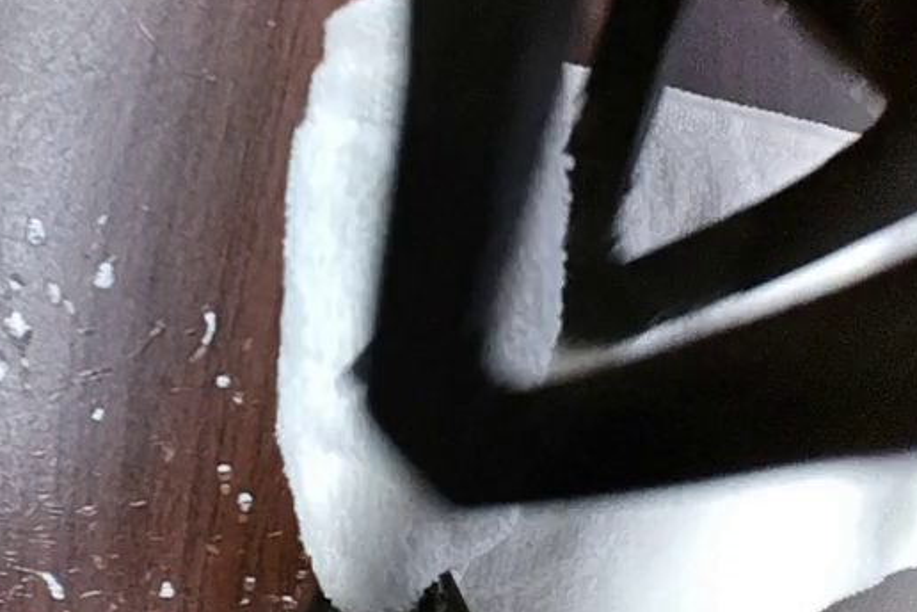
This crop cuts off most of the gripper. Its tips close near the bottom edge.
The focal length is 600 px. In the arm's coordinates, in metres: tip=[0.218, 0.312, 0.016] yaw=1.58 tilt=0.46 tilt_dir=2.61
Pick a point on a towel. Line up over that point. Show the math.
Towel: pixel (605, 598)
Where the gripper would land: (388, 593)
Offset right in the picture ≈ 0.049 m
Offset up in the picture ≈ -0.016 m
Picture right, in the arm's axes = (cos(yaw), sin(yaw)) = (cos(1.58), sin(1.58)) = (-0.009, 1.000)
Picture up, in the arm's axes = (-sin(yaw), cos(yaw)) = (-1.000, -0.009)
Move = offset right * picture right + offset up * picture up = 0.049 * (-0.009, 1.000) + (-0.016) * (-1.000, -0.009) = (0.016, 0.049) m
Target = tip + move = (0.218, 0.312) + (0.016, 0.049) = (0.234, 0.361) m
Distance to move = sqrt(0.016^2 + 0.049^2) = 0.052 m
Lined up before moving (within 0.02 m)? 0.052 >= 0.02, so no
